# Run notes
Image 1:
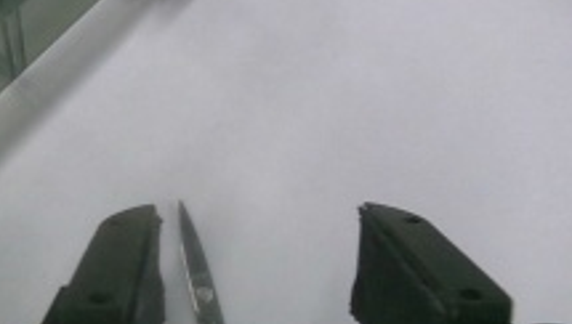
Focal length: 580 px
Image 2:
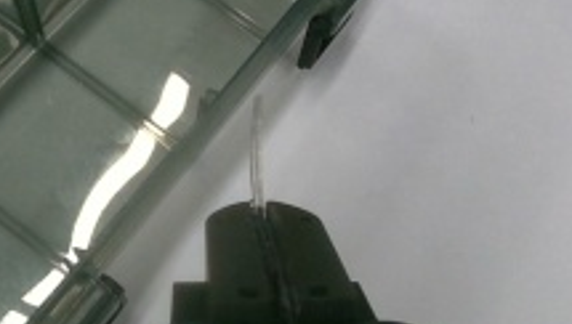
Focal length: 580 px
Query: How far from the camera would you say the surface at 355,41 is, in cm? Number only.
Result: 20.5
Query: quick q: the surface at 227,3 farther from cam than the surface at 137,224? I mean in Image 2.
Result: Yes.
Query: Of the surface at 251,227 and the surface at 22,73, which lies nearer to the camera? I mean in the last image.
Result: surface at 251,227
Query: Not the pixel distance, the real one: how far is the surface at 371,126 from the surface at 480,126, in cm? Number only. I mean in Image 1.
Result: 4.0
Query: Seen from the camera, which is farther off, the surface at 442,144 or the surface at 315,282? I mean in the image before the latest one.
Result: surface at 442,144
